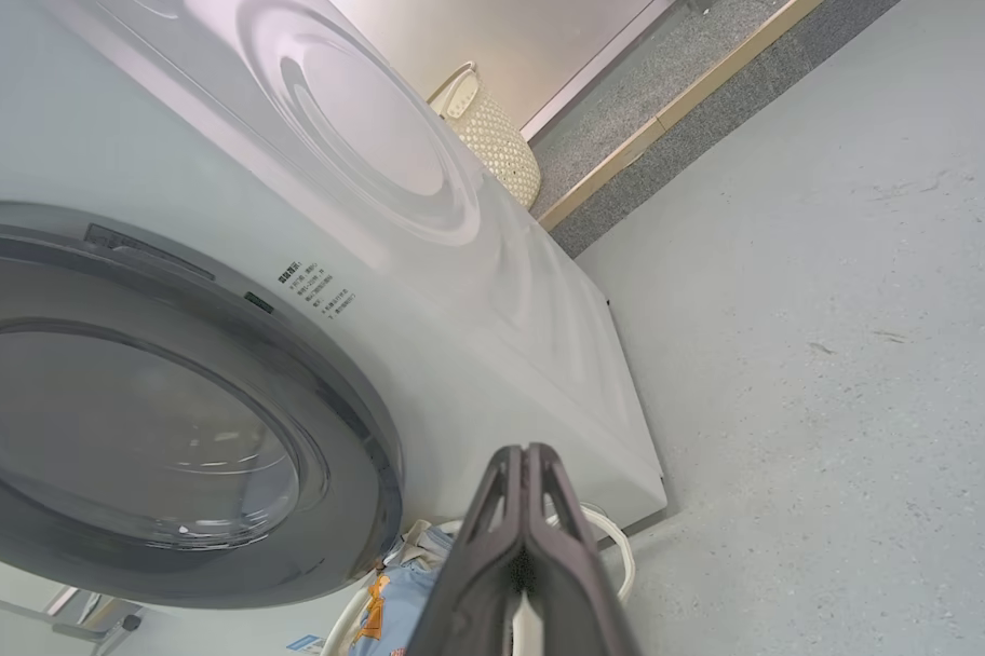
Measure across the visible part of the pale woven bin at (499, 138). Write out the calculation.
Real span: about 24.8 cm
Edges: (448, 80), (540, 183)
Span in pixels = sqrt((540 - 448)^2 + (183 - 80)^2) = 138 px
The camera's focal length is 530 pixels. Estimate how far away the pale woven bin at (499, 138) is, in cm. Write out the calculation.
Depth = focal length * real span / span in pixels = 530 * 24.8 / 138 = 95.2 cm
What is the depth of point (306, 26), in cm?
48.7
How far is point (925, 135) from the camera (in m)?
0.659
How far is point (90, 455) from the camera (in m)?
0.523
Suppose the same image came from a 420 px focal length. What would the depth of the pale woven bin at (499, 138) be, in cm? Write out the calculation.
Depth = focal length * real span / span in pixels = 420 * 24.8 / 138 = 75.5 cm
